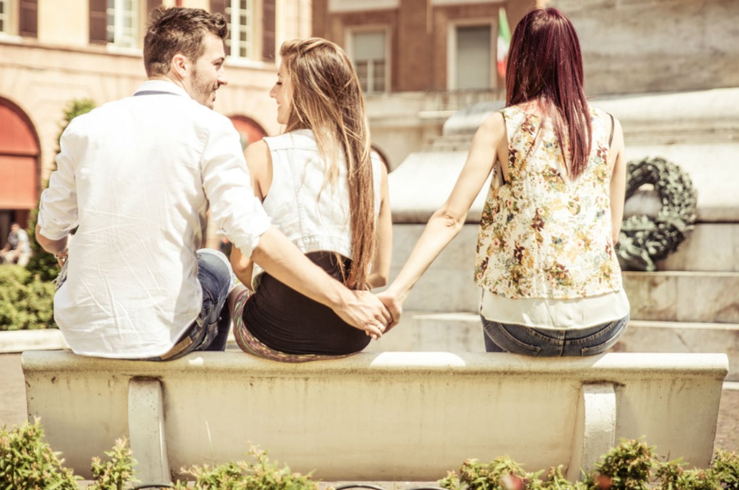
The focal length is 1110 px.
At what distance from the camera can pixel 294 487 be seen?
264 centimetres

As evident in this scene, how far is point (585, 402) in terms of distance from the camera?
3.27m

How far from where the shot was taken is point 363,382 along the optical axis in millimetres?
3296

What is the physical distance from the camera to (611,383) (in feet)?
10.9

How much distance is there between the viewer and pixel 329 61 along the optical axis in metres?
3.42

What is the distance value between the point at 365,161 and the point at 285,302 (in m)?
0.51

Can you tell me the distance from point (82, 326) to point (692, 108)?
4477 millimetres

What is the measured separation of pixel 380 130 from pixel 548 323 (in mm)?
32661

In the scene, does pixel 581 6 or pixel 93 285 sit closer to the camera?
pixel 93 285

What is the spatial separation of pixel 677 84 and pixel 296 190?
14.6 ft

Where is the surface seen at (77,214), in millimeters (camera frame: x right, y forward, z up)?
(-922, 3502, 96)

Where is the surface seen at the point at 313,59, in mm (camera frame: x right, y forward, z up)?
(-172, 3412, 571)

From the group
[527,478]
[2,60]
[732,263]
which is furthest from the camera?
[2,60]

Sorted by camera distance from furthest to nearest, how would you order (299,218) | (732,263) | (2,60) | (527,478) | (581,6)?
(2,60)
(581,6)
(732,263)
(299,218)
(527,478)

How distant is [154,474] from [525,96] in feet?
5.42

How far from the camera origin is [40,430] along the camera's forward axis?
2.98 meters

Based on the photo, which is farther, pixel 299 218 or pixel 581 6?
pixel 581 6

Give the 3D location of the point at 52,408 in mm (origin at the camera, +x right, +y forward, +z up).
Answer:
(-960, 3354, -494)

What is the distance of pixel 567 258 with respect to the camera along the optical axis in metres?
3.43

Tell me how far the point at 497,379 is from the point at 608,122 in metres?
0.93

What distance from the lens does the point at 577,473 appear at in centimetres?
334

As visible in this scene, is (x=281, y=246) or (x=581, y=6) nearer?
(x=281, y=246)

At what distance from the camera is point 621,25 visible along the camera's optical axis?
7382 millimetres
